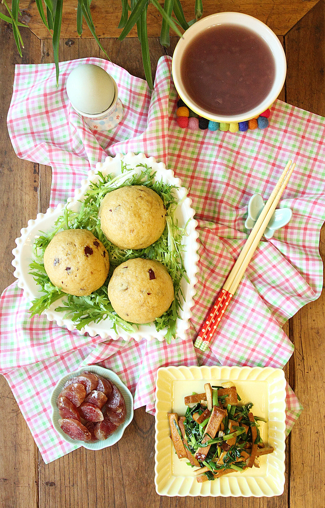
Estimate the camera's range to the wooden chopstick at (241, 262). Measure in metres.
0.608 m
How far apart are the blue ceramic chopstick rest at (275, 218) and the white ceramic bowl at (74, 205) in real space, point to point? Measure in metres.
0.224 m
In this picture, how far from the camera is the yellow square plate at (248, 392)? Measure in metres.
0.614 m
